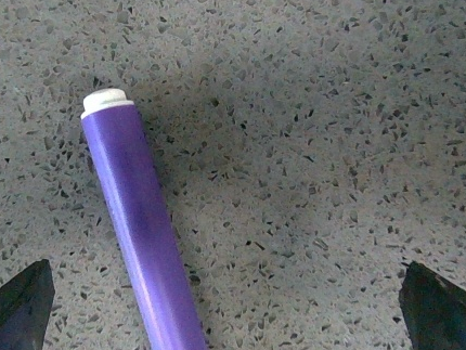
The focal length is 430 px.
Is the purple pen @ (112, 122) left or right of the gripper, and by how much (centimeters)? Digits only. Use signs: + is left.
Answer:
2.7
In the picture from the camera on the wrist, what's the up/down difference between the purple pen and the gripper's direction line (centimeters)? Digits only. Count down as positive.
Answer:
-2.8
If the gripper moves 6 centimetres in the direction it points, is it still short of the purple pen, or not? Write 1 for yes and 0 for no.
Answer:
0
